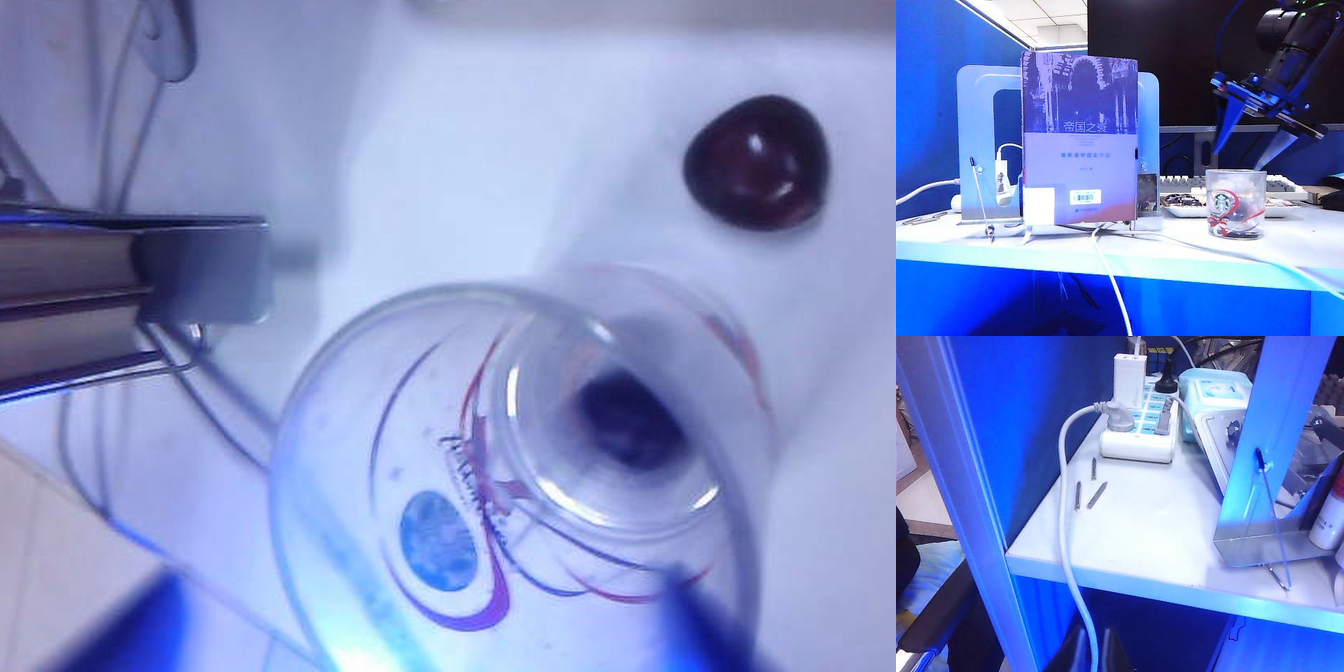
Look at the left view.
Which direction and how far sideways to align the fingertips with the dark cherry at column 630, row 421, in metres? No need to be exact. Use a full sentence. I need to move sideways to line up with the dark cherry at column 630, row 421, and the move is 0.04m right.
How far must the jaws travel forward to reach the level of the dark cherry at column 630, row 421, in metres? No need to be exact. Use a full sentence. Moving straight along its axis, the tool tip reaches the level of the dark cherry at column 630, row 421 after 0.08m.
